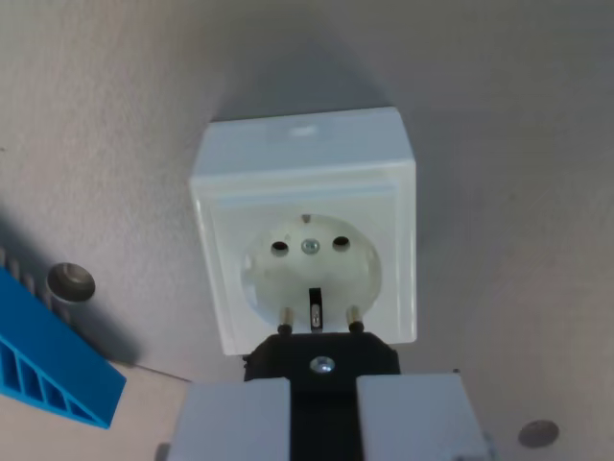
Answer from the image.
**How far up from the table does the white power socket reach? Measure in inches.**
approx. 2.0 inches

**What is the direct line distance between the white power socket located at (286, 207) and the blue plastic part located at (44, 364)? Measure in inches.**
approx. 4.4 inches

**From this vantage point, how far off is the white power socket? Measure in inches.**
approx. 6.1 inches

